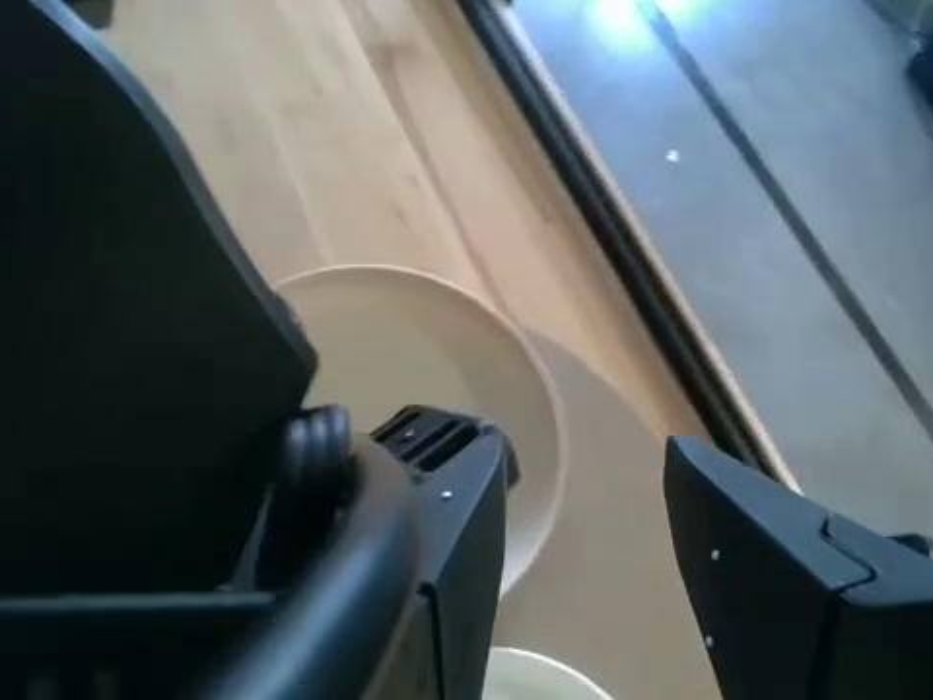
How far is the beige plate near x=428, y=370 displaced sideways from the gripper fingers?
6.9 cm to the left.
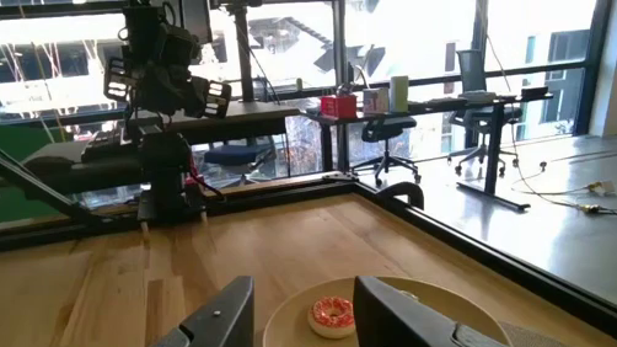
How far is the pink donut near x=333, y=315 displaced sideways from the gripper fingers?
5.0 cm to the right.
